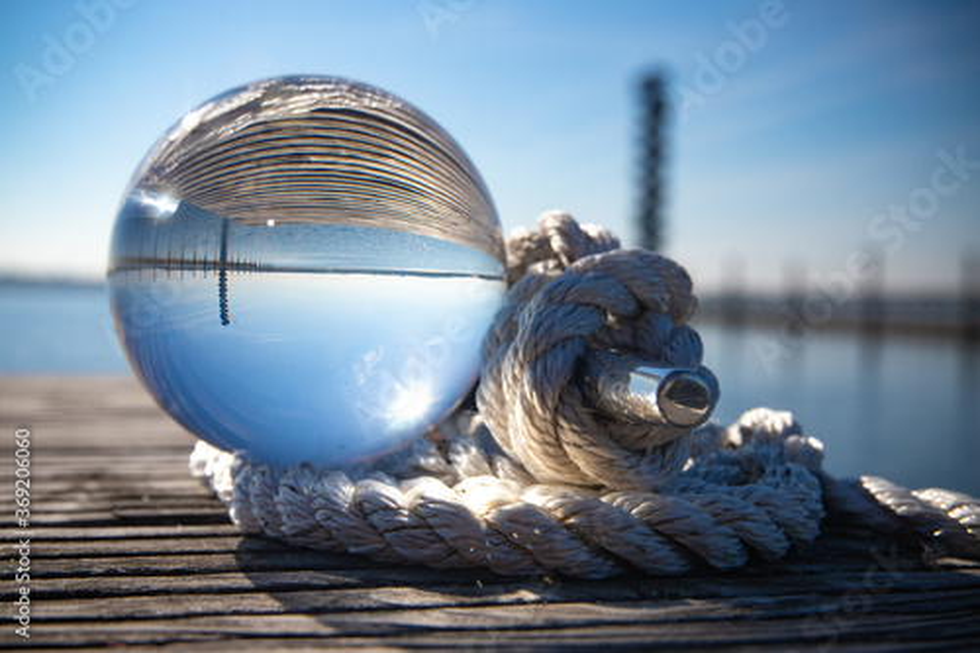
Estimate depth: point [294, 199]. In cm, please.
about 23.2 centimeters

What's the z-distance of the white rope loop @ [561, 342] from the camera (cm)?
about 22.7 centimeters

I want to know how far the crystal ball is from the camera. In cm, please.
about 23.0 centimeters

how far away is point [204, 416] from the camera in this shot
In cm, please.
about 24.7 centimeters

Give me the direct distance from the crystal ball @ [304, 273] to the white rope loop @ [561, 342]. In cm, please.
about 5.9 centimeters

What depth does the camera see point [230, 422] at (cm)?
about 24.6 centimeters

